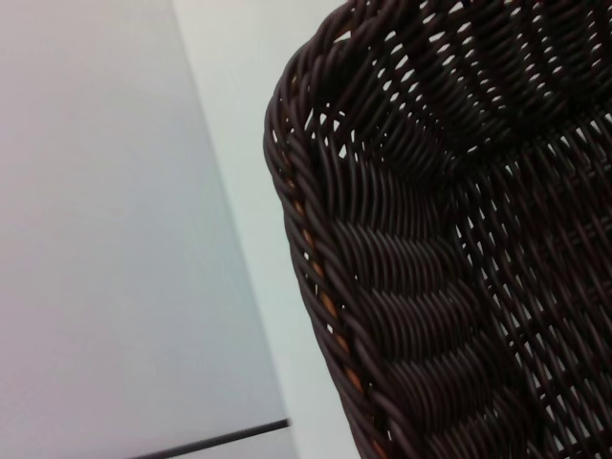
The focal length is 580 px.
point (285,406) camera depth: 33.8 cm
Euclidean distance point (90,34) to point (88,179): 11.0 cm
depth reading for point (88,179): 30.3 cm
depth reading for point (59,60): 33.0 cm
point-to-point distance point (101,204)–point (285,406): 15.3 cm
